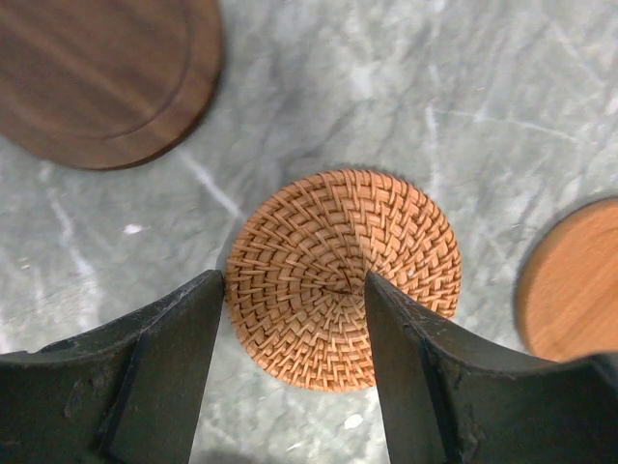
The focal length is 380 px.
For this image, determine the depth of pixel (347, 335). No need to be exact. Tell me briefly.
The distance between the lens and pixel (347, 335) is 16 centimeters.

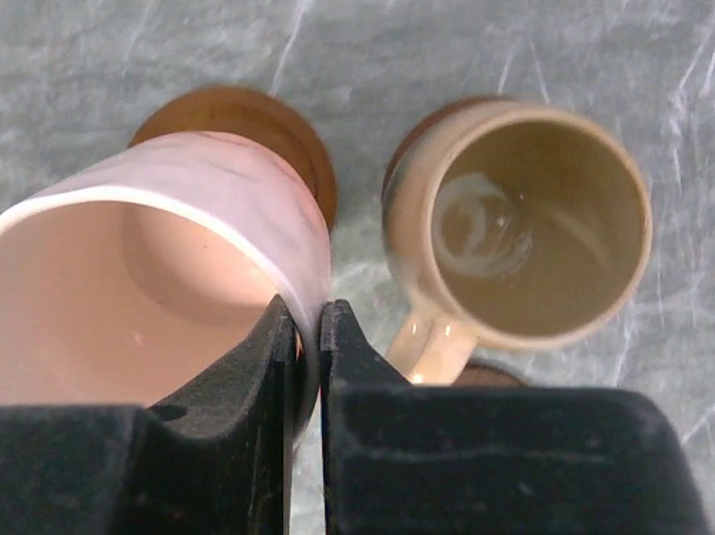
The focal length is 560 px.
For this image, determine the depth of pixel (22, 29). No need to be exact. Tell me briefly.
The distance between the lens and pixel (22, 29) is 27 centimeters.

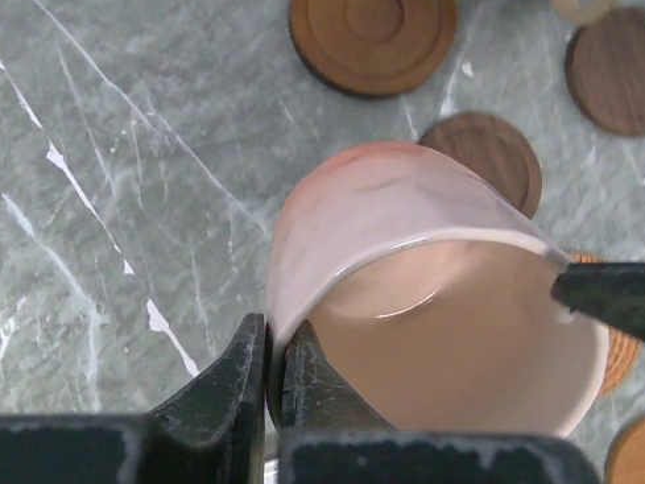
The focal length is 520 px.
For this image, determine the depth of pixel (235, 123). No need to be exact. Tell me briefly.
The distance between the lens and pixel (235, 123) is 34 centimeters.

